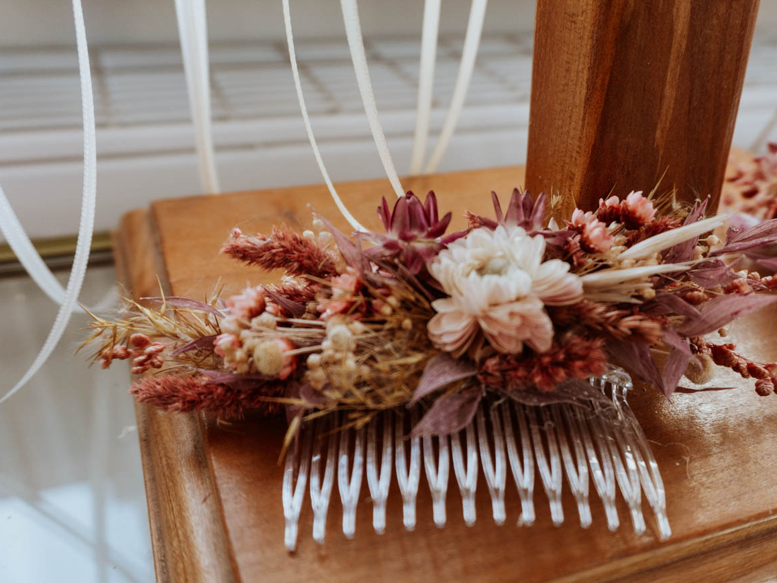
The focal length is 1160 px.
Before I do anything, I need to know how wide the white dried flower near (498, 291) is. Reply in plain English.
Looks like 29mm.
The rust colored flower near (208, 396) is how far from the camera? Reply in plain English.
I'd estimate 244mm.
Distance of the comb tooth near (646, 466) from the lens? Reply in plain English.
About 245mm from the camera.
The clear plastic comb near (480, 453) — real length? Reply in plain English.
About 77mm, I think.
